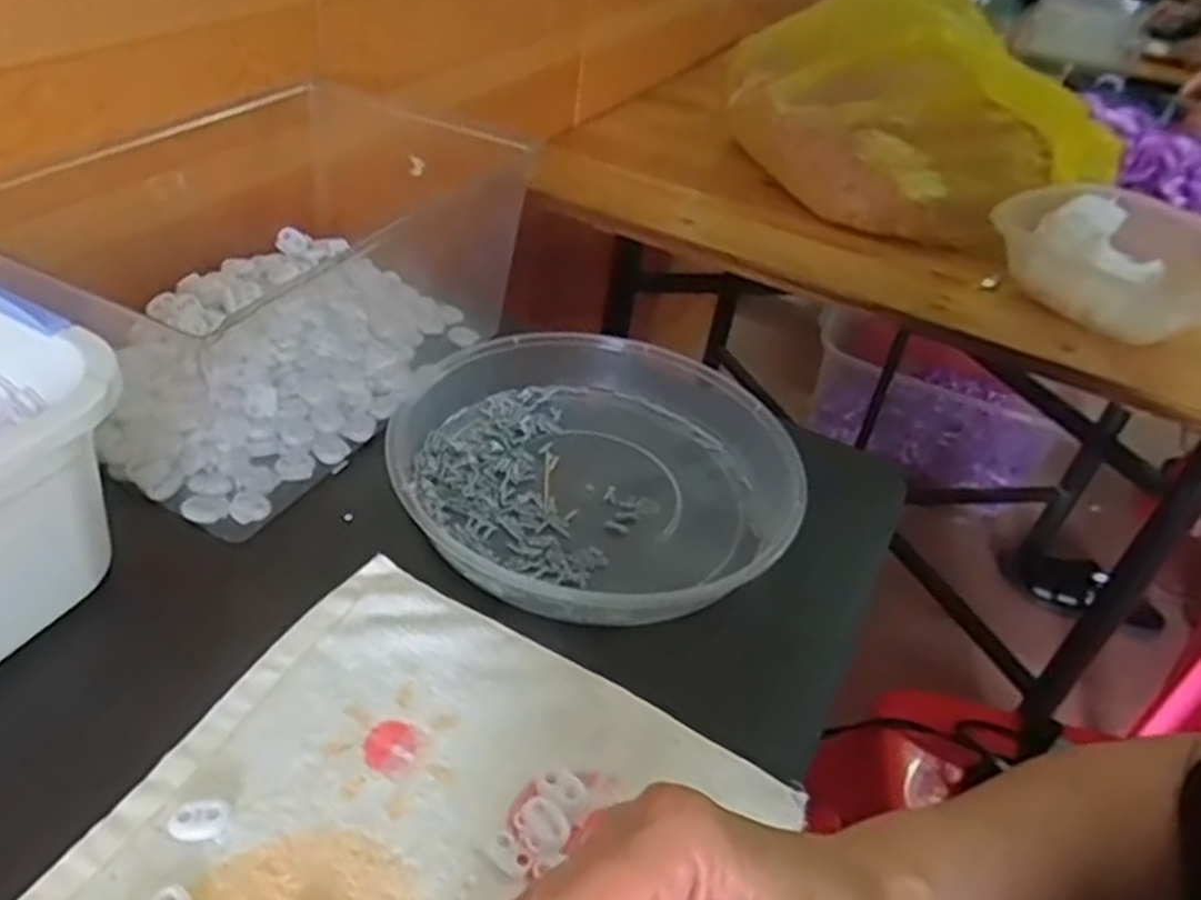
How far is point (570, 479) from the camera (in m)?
0.494
